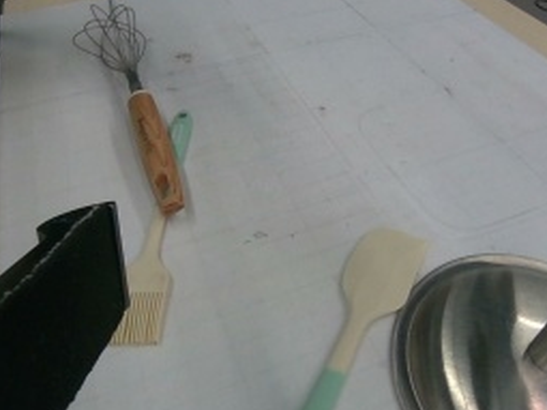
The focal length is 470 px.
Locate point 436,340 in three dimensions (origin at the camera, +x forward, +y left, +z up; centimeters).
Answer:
(24.7, -8.8, -7.3)

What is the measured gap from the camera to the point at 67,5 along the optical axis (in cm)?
54.2

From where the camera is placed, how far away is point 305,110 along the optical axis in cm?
39.5

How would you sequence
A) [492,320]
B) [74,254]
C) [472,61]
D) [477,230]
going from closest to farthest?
1. [74,254]
2. [492,320]
3. [477,230]
4. [472,61]

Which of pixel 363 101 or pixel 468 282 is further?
pixel 363 101

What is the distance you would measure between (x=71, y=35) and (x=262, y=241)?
34.5cm

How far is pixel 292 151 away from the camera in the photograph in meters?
0.360

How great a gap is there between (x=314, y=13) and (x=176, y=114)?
22.4 cm

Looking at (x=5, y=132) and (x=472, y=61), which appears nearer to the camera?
(x=5, y=132)

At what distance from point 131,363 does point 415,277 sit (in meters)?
0.167

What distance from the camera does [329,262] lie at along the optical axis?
0.288m

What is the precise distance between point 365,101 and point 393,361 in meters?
0.235

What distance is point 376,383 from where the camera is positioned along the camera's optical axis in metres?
0.237

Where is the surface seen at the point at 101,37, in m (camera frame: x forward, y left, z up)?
(0.488, 0.177, 0.173)

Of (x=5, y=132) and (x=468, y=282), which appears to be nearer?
(x=468, y=282)

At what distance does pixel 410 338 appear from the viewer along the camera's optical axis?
0.249m

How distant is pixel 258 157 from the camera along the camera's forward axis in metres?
0.356

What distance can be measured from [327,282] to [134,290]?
112mm

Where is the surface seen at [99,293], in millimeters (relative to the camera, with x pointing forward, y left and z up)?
(87, 32, -16)

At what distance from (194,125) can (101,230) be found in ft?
1.005

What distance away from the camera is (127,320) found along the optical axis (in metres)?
0.261

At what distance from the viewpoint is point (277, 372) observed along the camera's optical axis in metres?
0.243

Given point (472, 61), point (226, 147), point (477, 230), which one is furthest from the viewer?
point (472, 61)
